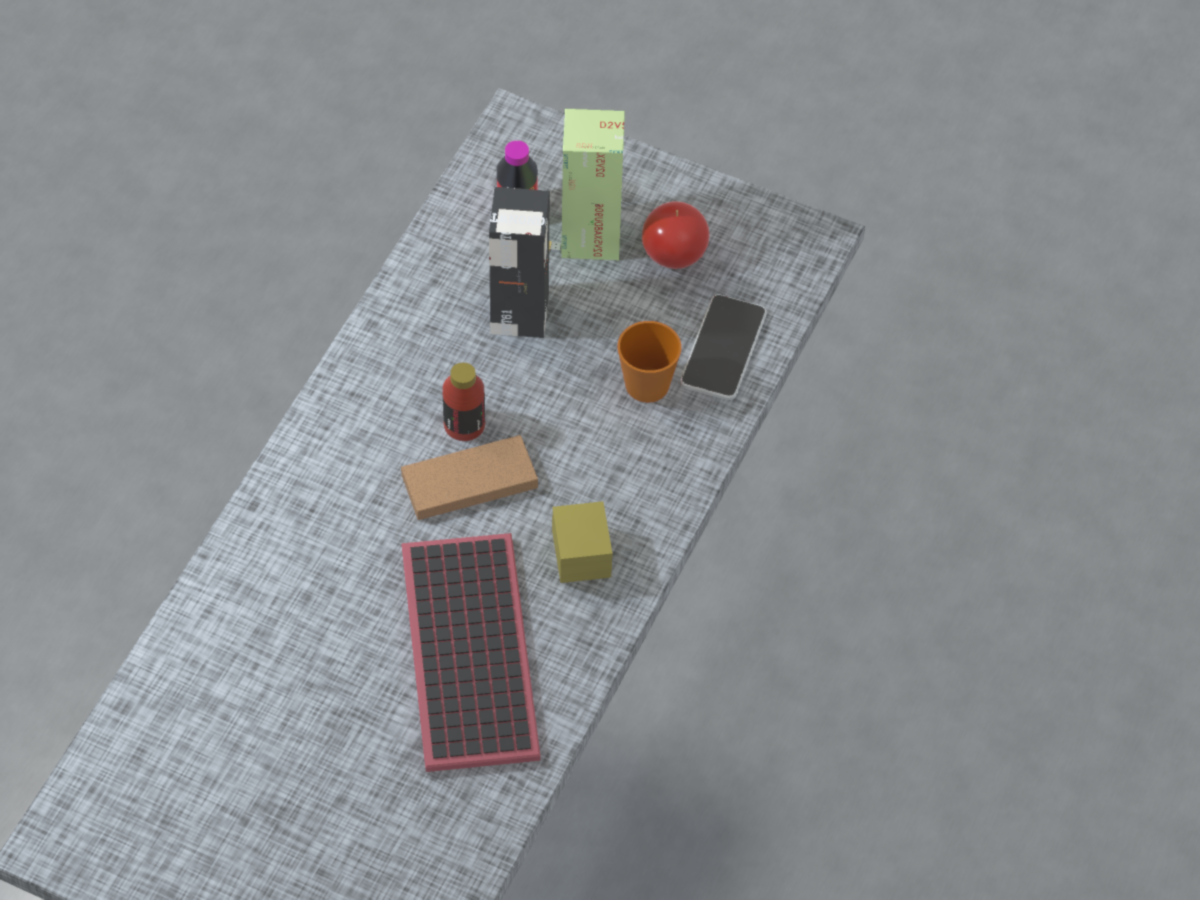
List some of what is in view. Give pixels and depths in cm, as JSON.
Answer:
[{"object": "box", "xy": [592, 184], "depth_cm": 387.5}]

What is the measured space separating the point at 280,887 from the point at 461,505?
53.4 cm

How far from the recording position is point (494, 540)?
373.9 cm

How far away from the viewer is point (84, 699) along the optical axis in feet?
14.910

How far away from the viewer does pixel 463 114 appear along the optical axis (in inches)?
203.63

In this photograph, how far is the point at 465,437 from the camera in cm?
383.1

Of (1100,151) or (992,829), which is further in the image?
(1100,151)

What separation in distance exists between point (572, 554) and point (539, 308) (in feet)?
1.154

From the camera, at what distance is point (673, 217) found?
3.939 m

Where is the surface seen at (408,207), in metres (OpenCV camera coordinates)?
(-0.305, -0.386, 5.061)

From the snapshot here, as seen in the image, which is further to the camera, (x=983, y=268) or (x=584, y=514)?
(x=983, y=268)

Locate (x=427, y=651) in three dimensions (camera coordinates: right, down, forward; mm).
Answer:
(-198, 231, 3652)

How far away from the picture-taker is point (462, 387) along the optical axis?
3763 millimetres

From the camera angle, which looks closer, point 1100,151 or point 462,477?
point 462,477

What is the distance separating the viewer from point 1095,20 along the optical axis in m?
5.314

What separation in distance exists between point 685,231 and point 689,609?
87.5 cm

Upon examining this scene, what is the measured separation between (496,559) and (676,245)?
48.5 cm

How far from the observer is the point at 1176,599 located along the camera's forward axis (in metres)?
4.675
